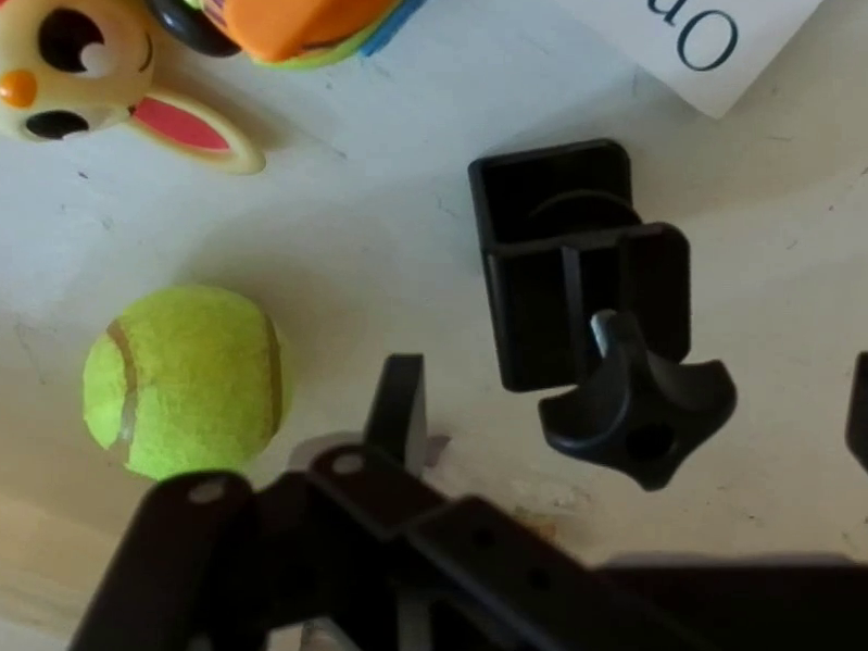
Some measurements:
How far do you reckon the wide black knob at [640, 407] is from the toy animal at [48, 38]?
Estimated: 0.161 m.
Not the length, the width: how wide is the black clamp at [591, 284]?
Somewhere near 0.054 m.
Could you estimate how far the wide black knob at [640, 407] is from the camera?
The depth is 0.162 m.
